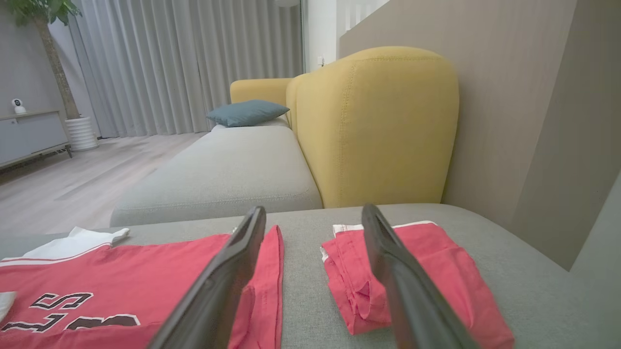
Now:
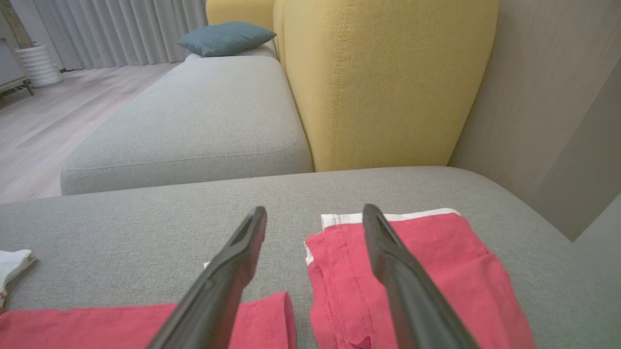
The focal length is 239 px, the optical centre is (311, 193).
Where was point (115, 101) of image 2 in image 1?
[145, 163]
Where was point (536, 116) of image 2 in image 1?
[499, 159]
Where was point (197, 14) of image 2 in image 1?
[221, 94]
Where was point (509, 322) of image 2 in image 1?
[471, 285]
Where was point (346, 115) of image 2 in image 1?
[349, 164]
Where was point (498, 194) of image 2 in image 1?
[478, 220]
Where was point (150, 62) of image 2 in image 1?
[177, 132]
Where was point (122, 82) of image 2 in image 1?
[152, 148]
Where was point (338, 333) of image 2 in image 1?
[348, 288]
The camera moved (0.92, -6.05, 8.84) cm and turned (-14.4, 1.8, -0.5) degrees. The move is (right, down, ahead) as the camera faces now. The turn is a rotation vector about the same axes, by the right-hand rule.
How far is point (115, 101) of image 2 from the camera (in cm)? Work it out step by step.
Same point in image 1: (145, 163)
Lens distortion: small
With the camera's turn undone = (145, 163) rotated by (14.4, -1.8, 0.5) degrees = (122, 95)
Parallax in x = 122 - 115 = 7 px, too small to triangulate
Estimated depth: about 185.2 cm
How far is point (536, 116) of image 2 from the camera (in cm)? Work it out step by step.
Same point in image 1: (499, 159)
Lens distortion: too large to triangulate
Estimated depth: about 37.2 cm
